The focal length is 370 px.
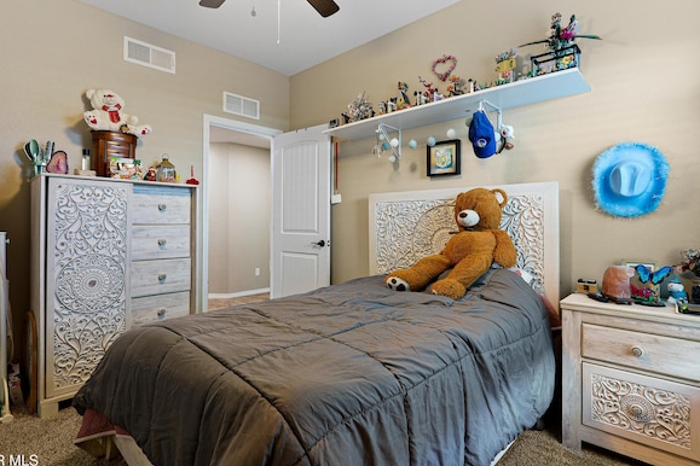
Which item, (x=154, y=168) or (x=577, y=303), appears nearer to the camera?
(x=577, y=303)

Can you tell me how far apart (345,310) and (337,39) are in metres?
2.61

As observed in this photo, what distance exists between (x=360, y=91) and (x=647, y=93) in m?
2.11

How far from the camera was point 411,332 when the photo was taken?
4.56 ft

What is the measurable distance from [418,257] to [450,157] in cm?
79

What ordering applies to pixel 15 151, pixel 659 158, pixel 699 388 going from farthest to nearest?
pixel 15 151 > pixel 659 158 > pixel 699 388

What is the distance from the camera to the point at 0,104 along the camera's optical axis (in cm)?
238

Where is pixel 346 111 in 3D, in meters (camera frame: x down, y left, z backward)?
(-1.16, 0.04, -3.50)

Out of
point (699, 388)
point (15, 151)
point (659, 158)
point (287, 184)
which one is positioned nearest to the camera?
point (699, 388)

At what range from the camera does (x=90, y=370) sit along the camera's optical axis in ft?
7.73

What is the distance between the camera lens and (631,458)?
71.0 inches

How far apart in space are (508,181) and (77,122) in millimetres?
3152

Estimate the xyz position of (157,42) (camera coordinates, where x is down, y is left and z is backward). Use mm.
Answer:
(-1628, 1645, -3094)

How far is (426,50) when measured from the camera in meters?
2.95

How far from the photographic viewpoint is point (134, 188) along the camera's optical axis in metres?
2.60

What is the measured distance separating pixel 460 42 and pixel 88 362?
3386 mm

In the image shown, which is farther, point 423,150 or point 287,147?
point 287,147

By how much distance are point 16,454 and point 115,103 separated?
2251 millimetres

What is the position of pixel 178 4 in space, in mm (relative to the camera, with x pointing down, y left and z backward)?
(-1729, 1297, -2730)

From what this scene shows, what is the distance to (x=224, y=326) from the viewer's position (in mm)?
1472

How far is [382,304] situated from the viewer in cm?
187

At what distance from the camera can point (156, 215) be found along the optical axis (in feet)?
8.94

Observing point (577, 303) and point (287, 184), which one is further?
point (287, 184)
